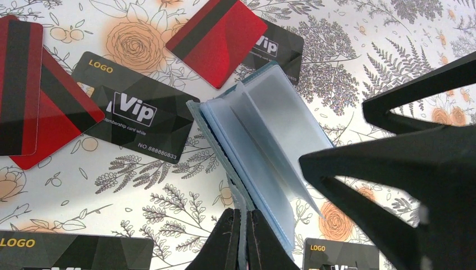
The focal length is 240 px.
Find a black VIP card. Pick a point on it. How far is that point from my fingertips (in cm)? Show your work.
Where the fingertips would meet: pixel (243, 222), depth ≈ 9.5 cm
Black VIP card: pixel (278, 47), depth ≈ 22.9 cm
Ahead = object depth − fingertip depth = 22.9 − 9.5 = 13.4 cm
Right of the fingertips ≈ 3.6 cm
Down from the fingertips ≈ -11.6 cm
Straight-line distance = √(ahead² + right² + down²) = √(13.4² + 3.6² + (-11.6)²) = 18.1 cm
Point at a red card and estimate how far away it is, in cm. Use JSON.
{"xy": [20, 33], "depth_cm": 15.2}
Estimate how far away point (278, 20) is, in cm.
23.6
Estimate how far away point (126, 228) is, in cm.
15.5
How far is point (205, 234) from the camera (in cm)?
17.3
